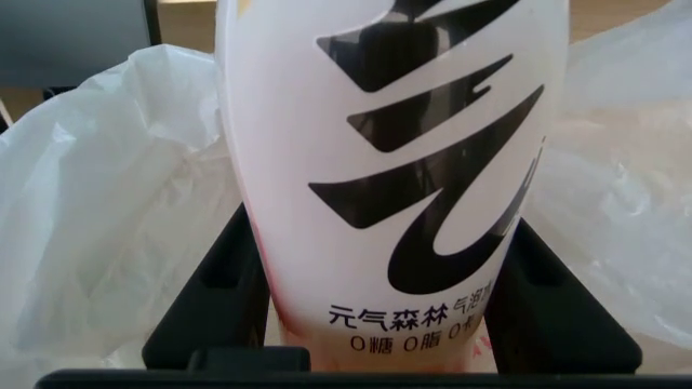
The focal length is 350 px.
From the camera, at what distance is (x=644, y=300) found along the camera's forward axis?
0.555 feet

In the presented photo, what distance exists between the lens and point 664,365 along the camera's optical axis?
0.147 m

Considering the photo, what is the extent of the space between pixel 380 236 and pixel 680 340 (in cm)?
17.9

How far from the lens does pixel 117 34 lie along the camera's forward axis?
278mm

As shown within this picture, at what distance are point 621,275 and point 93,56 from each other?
395 mm

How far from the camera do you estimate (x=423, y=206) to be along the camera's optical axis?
6.0cm

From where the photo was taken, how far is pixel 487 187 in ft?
0.201

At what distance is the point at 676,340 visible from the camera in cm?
15.5

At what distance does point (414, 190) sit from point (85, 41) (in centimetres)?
34.2

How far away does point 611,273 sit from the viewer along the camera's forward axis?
0.177 meters

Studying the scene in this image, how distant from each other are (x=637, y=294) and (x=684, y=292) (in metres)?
0.017

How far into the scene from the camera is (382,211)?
6.0 centimetres

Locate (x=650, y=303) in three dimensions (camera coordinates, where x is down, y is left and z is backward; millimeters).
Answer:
(53, -147, -168)

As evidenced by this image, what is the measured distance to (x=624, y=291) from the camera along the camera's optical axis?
0.572 ft

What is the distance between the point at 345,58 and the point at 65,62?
35.3cm

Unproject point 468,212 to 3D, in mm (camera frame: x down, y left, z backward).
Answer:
(3, -22, -62)

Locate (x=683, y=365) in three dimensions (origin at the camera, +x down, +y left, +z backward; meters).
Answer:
(0.072, -0.142, -0.146)
